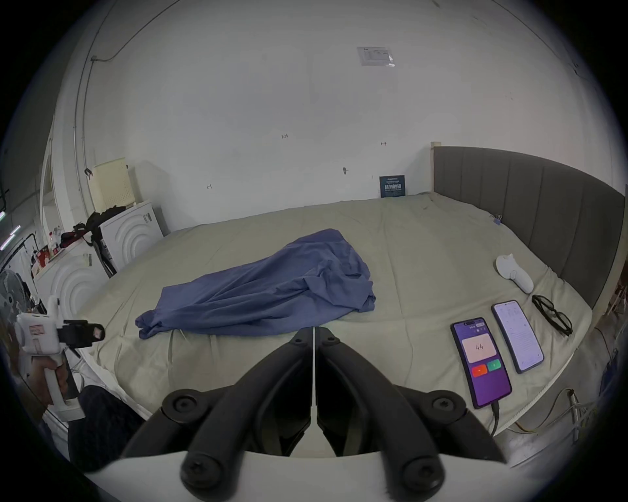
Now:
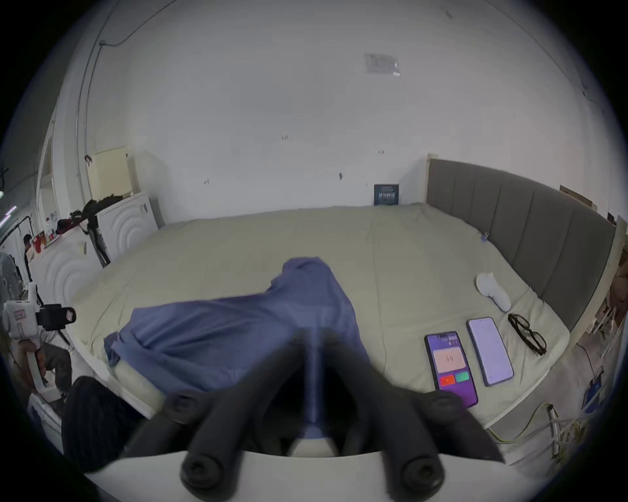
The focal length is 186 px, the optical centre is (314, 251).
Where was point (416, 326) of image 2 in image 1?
[440, 314]
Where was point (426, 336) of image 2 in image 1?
[452, 325]
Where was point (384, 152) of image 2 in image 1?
[386, 143]
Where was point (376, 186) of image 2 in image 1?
[381, 178]
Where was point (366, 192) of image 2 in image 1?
[372, 185]
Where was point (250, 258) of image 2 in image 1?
[257, 257]
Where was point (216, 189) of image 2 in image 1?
[219, 193]
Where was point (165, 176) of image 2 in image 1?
[168, 184]
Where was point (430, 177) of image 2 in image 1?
[435, 165]
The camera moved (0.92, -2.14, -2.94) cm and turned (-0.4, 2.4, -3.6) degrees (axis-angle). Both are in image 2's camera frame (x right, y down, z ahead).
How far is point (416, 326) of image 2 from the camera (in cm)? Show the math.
Match in image 1: (440, 314)
Lens distortion: too large to triangulate
Depth ≈ 32.8 cm
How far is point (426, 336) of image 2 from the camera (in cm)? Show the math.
Match in image 1: (452, 325)
Lens distortion: too large to triangulate
Depth ≈ 29.9 cm
